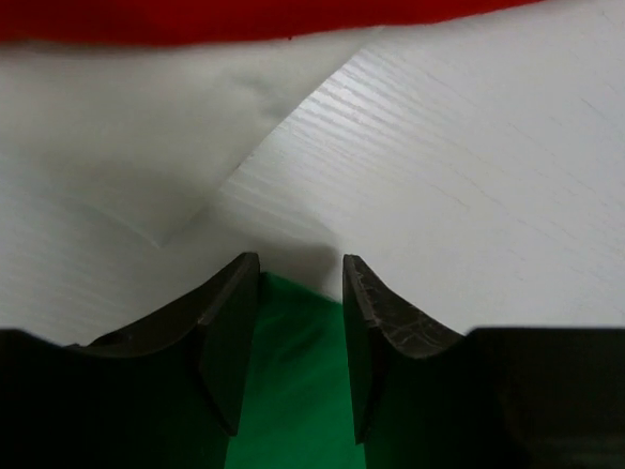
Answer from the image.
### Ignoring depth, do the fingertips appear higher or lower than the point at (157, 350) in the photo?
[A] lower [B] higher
B

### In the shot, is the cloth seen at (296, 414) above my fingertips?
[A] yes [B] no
B

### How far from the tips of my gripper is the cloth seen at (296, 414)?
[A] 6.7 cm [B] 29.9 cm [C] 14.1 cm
A

